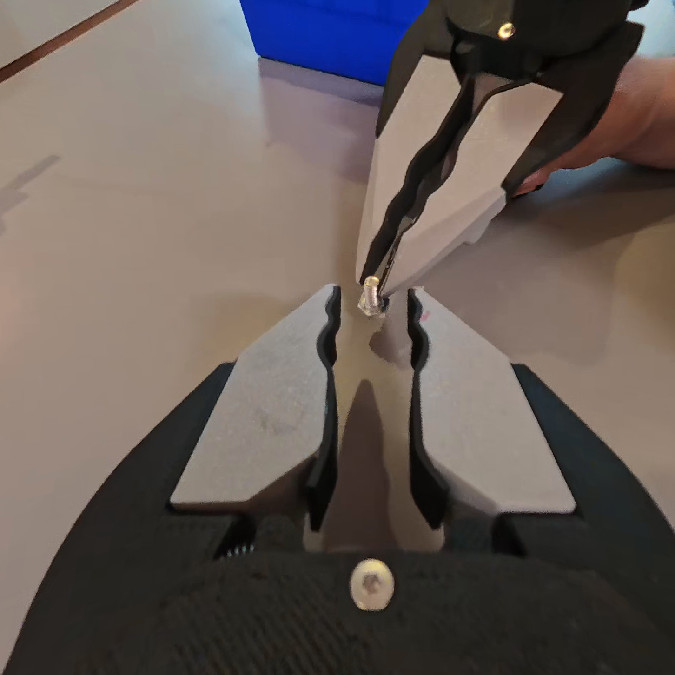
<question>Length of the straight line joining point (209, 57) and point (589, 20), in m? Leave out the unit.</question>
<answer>0.350</answer>
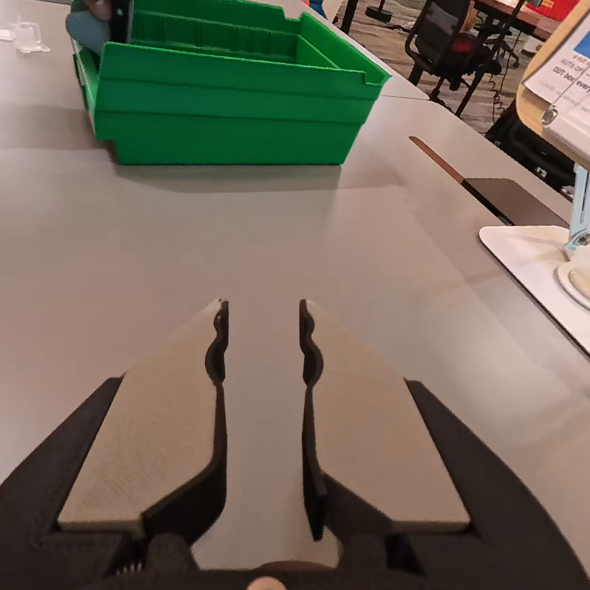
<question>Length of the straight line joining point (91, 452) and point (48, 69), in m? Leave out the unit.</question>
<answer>0.583</answer>
